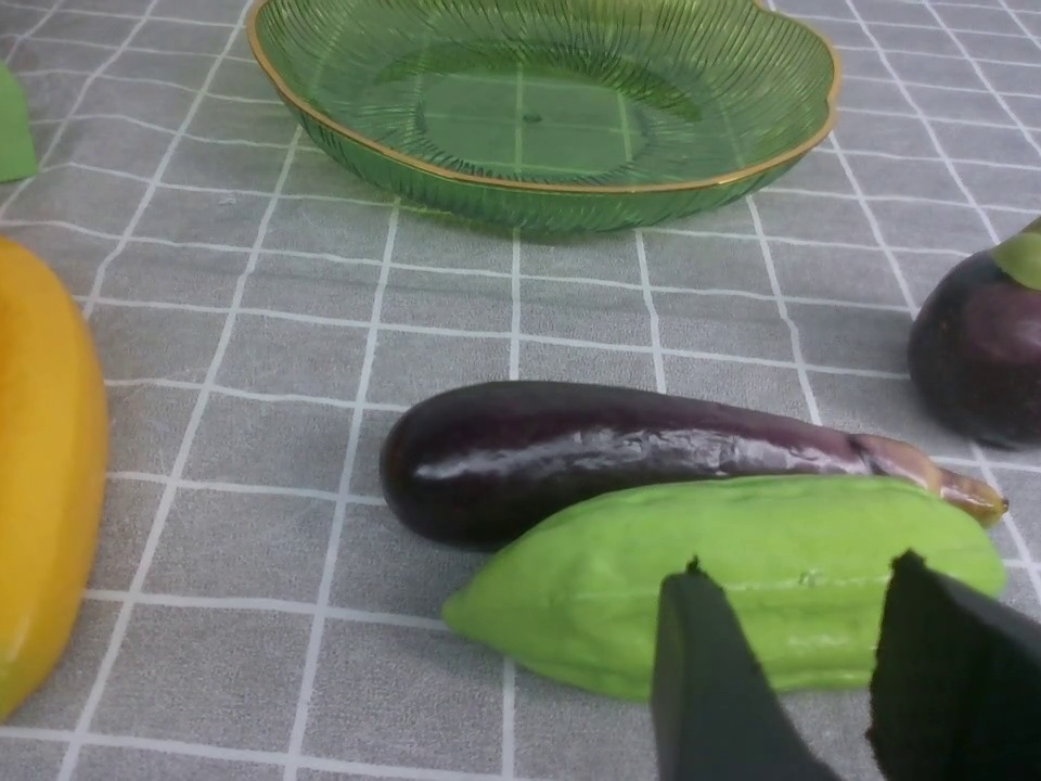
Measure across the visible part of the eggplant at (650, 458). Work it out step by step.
True size ~ 13.9 cm
Endpoints: (379, 472), (911, 445)
Size in the image = sqrt((911 - 379)**2 + (472 - 445)**2) = 533 px
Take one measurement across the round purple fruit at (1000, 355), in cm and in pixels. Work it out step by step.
True size ~ 6.1 cm
Endpoints: (1000, 244), (1000, 446)
Size in the image = 446 - 244 = 202 px
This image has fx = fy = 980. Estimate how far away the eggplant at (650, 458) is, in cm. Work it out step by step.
Depth = focal length * true size / size in the image = 980 * 13.9 / 533 = 25.6 cm
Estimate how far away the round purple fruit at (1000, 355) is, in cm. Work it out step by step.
Depth = focal length * true size / size in the image = 980 * 6.1 / 202 = 29.6 cm
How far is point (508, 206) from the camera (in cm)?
36.1
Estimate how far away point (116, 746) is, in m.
0.224
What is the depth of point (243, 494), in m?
0.281
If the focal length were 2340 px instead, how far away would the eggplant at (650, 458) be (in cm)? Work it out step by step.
Depth = focal length * true size / size in the image = 2340 * 13.9 / 533 = 61.0 cm
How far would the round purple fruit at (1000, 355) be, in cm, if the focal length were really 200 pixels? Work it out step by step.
Depth = focal length * true size / size in the image = 200 * 6.1 / 202 = 6.0 cm
